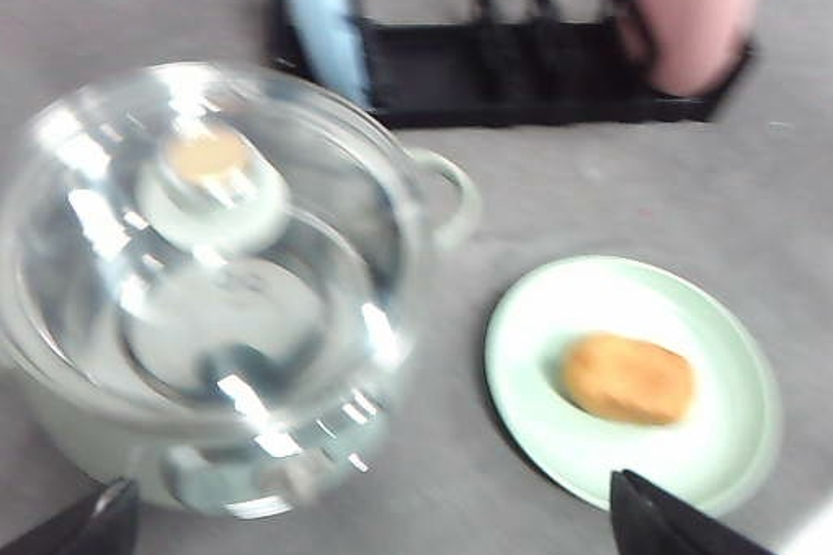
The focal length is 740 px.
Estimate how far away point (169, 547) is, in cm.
44.6
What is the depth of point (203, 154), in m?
0.35
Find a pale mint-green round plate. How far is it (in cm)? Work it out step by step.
Pixel: (711, 459)
Edge pixels: (487, 375), (776, 392)
Size in the image = √((776 − 487)² + (392 − 375)²) = 289 px
Physical size ≈ 21.7 cm
Distance from the camera = focal length × physical size / size in the image = 740 × 21.7 / 289 = 55.6 cm
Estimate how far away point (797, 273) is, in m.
0.62
